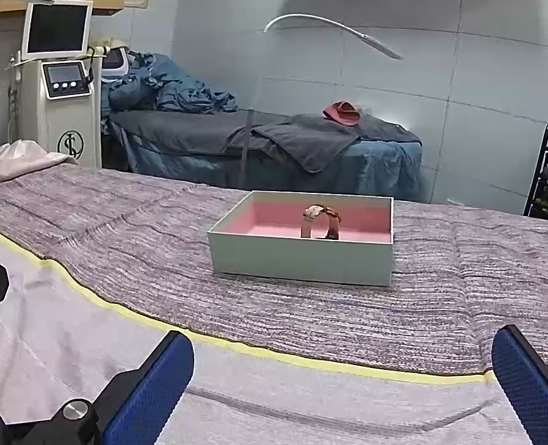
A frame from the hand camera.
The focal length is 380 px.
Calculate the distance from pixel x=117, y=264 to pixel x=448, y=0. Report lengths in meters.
approximately 1.518 meters

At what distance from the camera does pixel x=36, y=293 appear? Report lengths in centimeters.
approximately 33.6 centimeters

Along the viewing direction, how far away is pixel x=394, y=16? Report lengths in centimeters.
approximately 141.1 centimeters

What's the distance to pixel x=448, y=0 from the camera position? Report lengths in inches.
approximately 47.7 inches

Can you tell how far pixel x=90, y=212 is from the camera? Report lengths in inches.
approximately 22.1 inches

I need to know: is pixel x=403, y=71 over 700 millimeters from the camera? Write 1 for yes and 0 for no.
1

